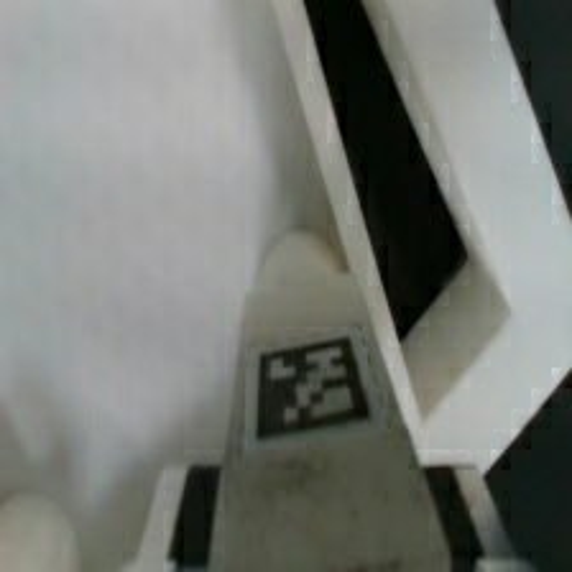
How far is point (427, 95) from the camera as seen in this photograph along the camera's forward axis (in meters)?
0.102

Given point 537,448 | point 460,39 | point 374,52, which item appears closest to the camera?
point 460,39

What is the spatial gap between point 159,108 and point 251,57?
28 millimetres

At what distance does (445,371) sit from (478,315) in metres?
0.014

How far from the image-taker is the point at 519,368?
4.55 inches

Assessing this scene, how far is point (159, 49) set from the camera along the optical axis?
116mm

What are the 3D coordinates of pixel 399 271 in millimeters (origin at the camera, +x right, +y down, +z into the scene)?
(36, -2, 132)

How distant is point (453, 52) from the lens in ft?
0.328

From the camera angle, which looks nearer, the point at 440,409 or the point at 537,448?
the point at 440,409

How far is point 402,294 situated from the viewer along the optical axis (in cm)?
13.3

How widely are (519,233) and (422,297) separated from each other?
0.105ft

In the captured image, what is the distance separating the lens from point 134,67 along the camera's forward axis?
117 millimetres

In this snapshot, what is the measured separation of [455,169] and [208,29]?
0.070 meters

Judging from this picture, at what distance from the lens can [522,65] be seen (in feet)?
0.418

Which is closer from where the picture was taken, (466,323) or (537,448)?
(466,323)

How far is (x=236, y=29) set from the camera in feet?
0.368

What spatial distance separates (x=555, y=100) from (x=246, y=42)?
99mm

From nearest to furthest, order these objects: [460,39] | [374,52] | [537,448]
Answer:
[460,39], [374,52], [537,448]

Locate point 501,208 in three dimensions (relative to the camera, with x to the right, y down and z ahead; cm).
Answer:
(5.6, -1.1, 10.8)

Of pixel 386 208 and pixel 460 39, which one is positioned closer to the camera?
pixel 460 39

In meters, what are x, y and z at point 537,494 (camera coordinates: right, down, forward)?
(0.096, 0.046, 0.156)

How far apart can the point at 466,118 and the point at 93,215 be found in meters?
0.105

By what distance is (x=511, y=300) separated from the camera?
11.2cm
